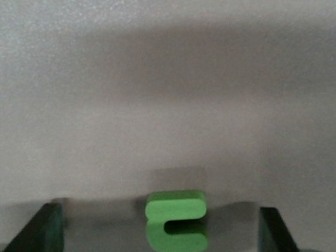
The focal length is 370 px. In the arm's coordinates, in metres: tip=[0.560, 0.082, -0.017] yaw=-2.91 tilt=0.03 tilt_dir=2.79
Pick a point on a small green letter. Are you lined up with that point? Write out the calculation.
Small green letter: at (177, 222)
Going straight down, the gripper lands at: (160, 227)
Offset right in the picture ≈ 0.008 m
Offset up in the picture ≈ 0.008 m
Picture right, in the arm's axes = (cos(yaw), sin(yaw)) = (cos(-2.91), sin(-2.91)) = (-0.973, -0.230)
Picture up, in the arm's axes = (-sin(yaw), cos(yaw)) = (0.230, -0.973)
Move = offset right × picture right + offset up × picture up = 0.008 × (-0.973, -0.230) + 0.008 × (0.230, -0.973) = (-0.006, -0.010) m
New position = tip + move = (0.560, 0.082) + (-0.006, -0.010) = (0.554, 0.072) m
Distance to move = √((-0.006)² + (-0.010)²) = 0.012 m
Lined up (within 0.02 m)? 0.012 < 0.02, so yes
